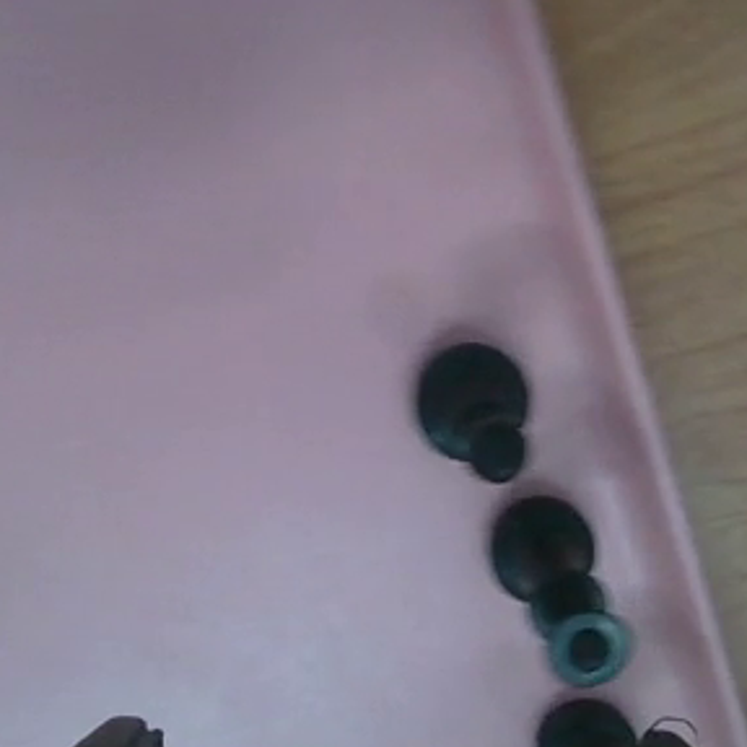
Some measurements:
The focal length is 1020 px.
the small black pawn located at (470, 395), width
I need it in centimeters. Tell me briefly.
Edge to edge, the small black pawn located at (470, 395) spans 1.8 cm.
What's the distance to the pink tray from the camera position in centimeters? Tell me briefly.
The pink tray has a depth from the camera of 15.7 cm.
